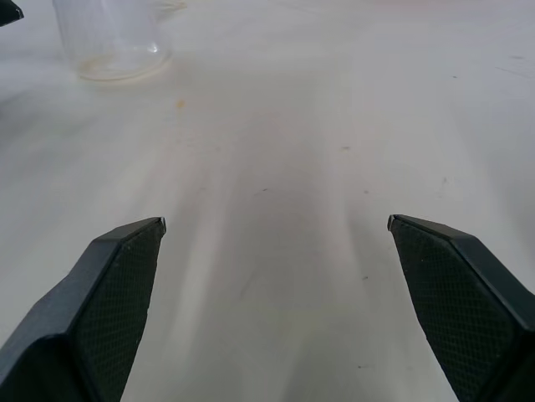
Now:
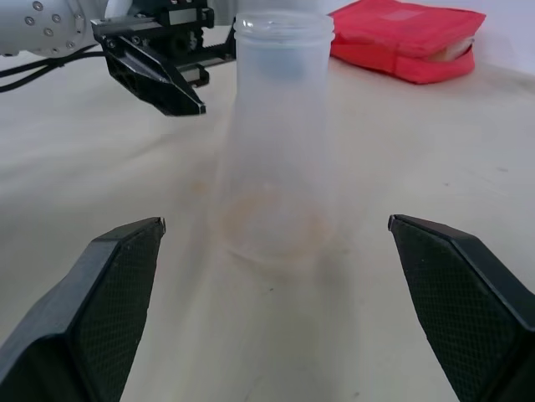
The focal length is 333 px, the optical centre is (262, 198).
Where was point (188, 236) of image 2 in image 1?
[167, 158]
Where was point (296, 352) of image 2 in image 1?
[289, 252]
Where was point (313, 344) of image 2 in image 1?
[307, 243]
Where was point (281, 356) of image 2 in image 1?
[272, 257]
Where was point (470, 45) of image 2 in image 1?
out of view
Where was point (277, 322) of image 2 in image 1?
[267, 227]
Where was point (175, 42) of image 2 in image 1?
out of view
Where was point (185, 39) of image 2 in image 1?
out of view
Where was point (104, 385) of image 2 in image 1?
on the gripper
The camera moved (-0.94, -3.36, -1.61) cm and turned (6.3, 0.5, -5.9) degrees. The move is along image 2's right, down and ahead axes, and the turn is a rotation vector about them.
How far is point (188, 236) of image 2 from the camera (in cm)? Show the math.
In image 1: (167, 158)
Lens distortion: small
Without the rotation = (167, 158) rotated by (-6.3, -0.5, 5.9) degrees = (167, 185)
Shift in y = 185 − 236 = -51 px
Pixels from centre = 185 − 198 = -13 px
Depth = (focal length × move down − pixels from centre × move ahead) / shift = (333 × (-3.36) − (-13) × (-1.61)) / (-51) = (-1118.88 − 20.93) / (-51) = -1139.81 / (-51) = 22.3 cm
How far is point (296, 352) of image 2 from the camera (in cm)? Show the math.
In image 1: (289, 252)
Lens distortion: small
Without the rotation = (289, 252) rotated by (-6.3, -0.5, 5.9) degrees = (279, 293)
Shift in y = 293 − 352 = -59 px
Pixels from centre = 293 − 198 = 95 px
Depth = (focal length × move down − pixels from centre × move ahead) / shift = (333 × (-3.36) − 95 × (-1.61)) / (-59) = (-1118.88 − (-152.95)) / (-59) = -965.93 / (-59) = 16.4 cm
